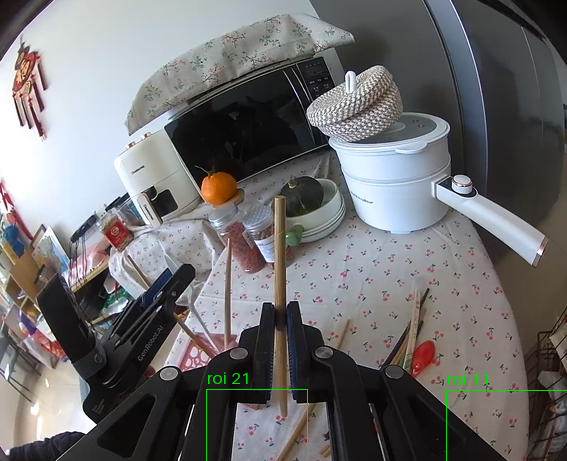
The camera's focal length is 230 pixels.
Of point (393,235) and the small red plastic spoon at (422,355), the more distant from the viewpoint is point (393,235).
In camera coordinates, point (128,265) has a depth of 67.3 cm.
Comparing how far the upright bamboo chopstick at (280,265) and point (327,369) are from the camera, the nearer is point (327,369).
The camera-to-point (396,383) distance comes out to 5.5 cm.
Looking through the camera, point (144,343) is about 12.5 cm away.
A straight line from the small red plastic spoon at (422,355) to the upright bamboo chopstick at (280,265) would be 23.2 cm long.
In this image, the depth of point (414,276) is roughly 31.2 cm.
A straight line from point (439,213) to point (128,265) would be 91.6 cm long.
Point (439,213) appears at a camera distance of 34.5 cm.
